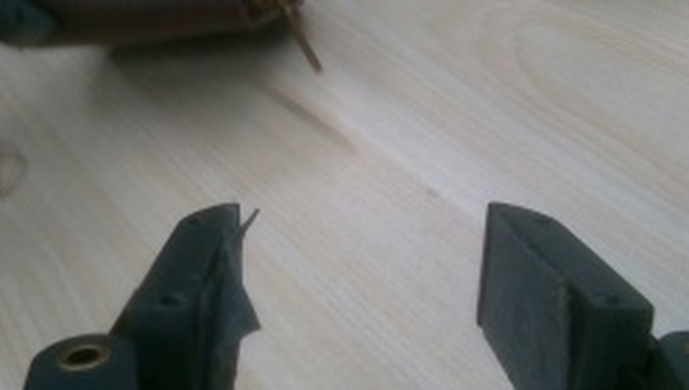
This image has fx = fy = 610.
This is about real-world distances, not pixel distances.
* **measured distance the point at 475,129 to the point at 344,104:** 0.049 m.
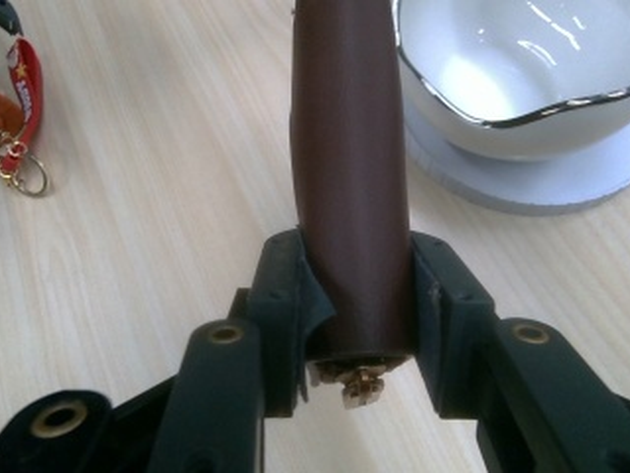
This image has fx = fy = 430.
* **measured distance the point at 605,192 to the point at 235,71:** 0.242 m.
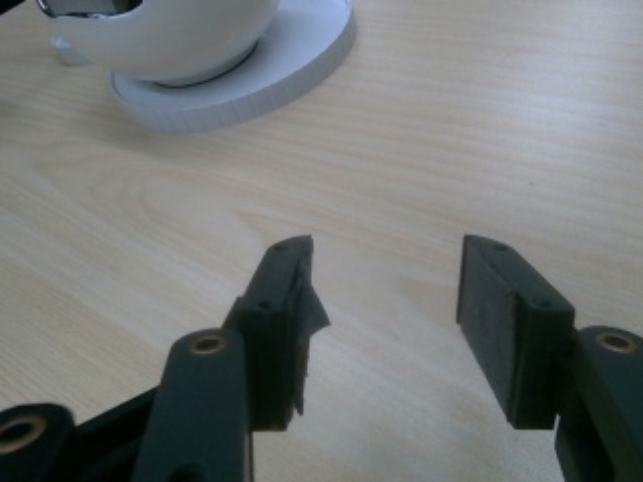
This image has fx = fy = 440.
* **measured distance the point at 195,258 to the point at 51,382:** 0.071 m.
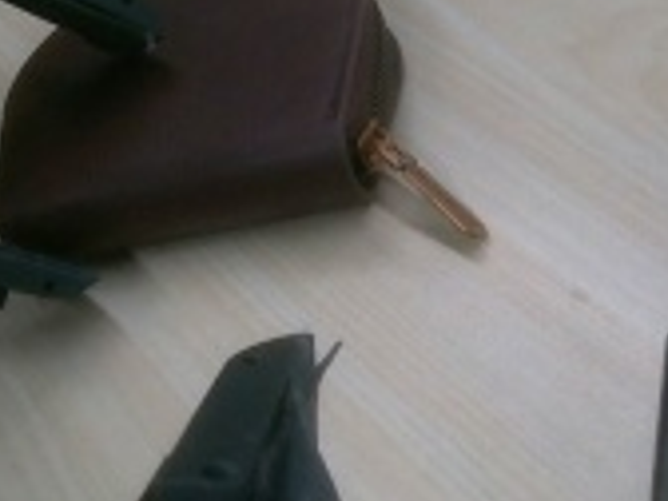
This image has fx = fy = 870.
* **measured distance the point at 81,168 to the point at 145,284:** 0.033 m.
